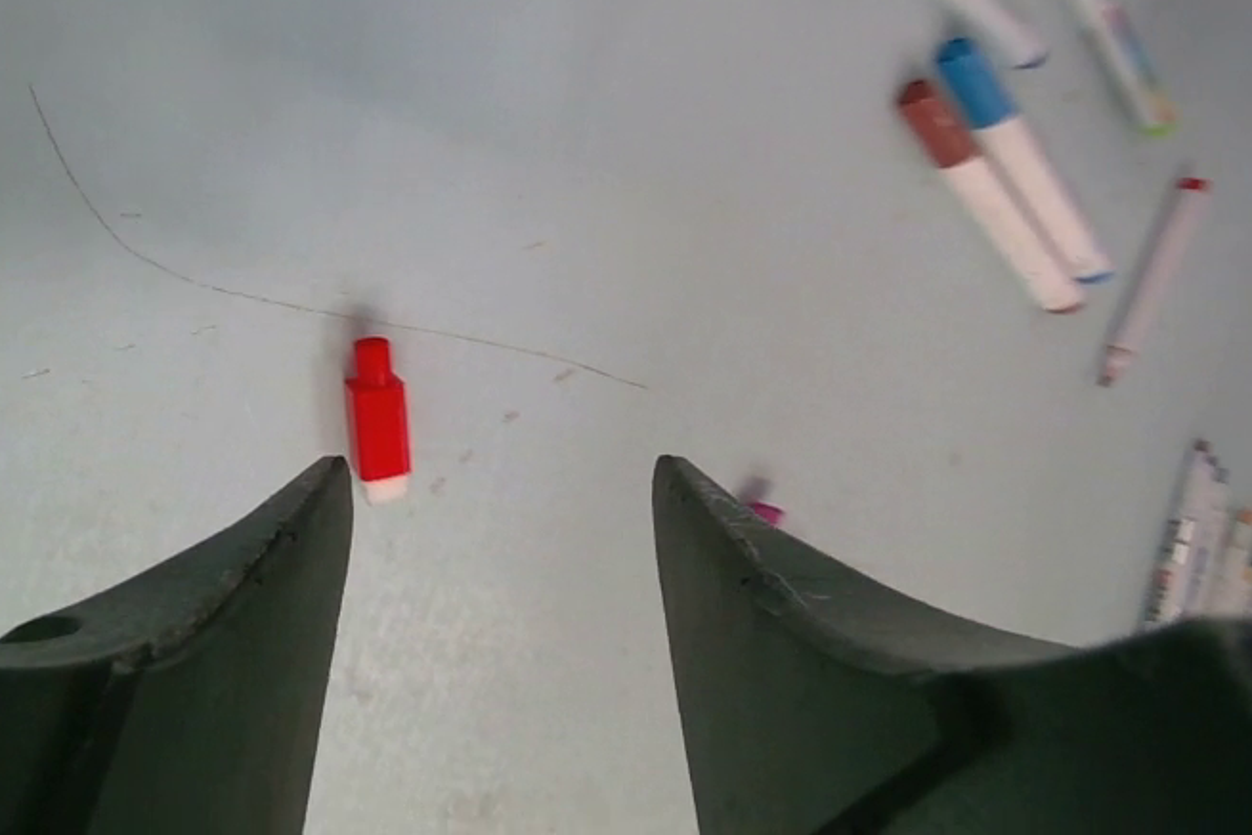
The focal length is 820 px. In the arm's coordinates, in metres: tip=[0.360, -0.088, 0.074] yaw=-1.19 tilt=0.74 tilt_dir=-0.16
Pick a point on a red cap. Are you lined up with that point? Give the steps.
Red cap: pixel (377, 413)
Going straight down, the gripper lands at: (408, 397)
Offset right in the image ≈ -0.008 m
Offset up in the image ≈ -0.003 m
Image right, in the arm's axes = (cos(yaw), sin(yaw)) = (cos(-1.19), sin(-1.19)) = (0.372, -0.928)
Image up, in the arm's axes = (-sin(yaw), cos(yaw)) = (0.928, 0.372)
Move = offset right × image right + offset up × image up = -0.008 × (0.372, -0.928) + (-0.003) × (0.928, 0.372) = (-0.006, 0.006) m
New position = tip + move = (0.360, -0.088) + (-0.006, 0.006) = (0.354, -0.082) m
Distance to move = √((-0.006)² + 0.006²) = 0.008 m
Lined up (within 0.02 m)? 0.008 < 0.02, so yes
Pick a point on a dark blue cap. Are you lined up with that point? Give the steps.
Dark blue cap: pixel (964, 62)
Going straight down, the gripper lands at: (408, 397)
Offset right in the image ≈ 0.181 m
Offset up in the image ≈ 0.084 m
Image right, in the arm's axes = (cos(yaw), sin(yaw)) = (cos(-1.19), sin(-1.19)) = (0.372, -0.928)
Image up, in the arm's axes = (-sin(yaw), cos(yaw)) = (0.928, 0.372)
Move = offset right × image right + offset up × image up = 0.181 × (0.372, -0.928) + 0.084 × (0.928, 0.372) = (0.145, -0.137) m
New position = tip + move = (0.360, -0.088) + (0.145, -0.137) = (0.505, -0.225) m
Distance to move = √(0.145² + (-0.137)²) = 0.199 m
Lined up (within 0.02 m)? 0.199 ≥ 0.02, so no
